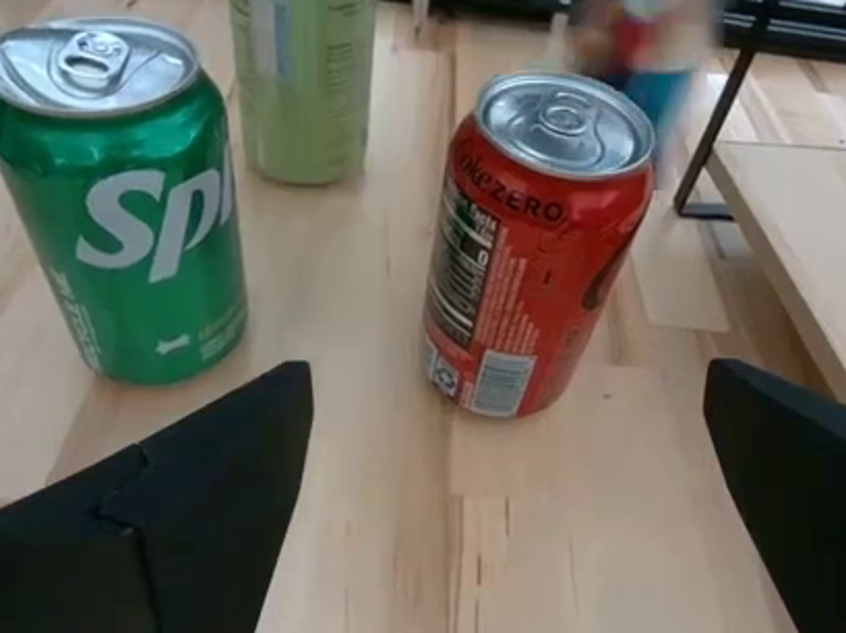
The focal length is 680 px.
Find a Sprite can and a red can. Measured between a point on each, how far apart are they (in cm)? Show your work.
Sprite can: pixel (108, 137), depth ≈ 18.0 cm
Red can: pixel (549, 160), depth ≈ 18.5 cm
Difference in the image plane ≈ 11.9 cm
Depth difference = 18.5 - 18.0 = 0.5 cm
Total distance = sqrt(difference in the image plane^2 + depth difference^2) = sqrt(11.9^2 + 0.5^2) = 11.9 cm
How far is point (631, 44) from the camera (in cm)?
24.0
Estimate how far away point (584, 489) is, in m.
0.251
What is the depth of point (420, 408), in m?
0.266
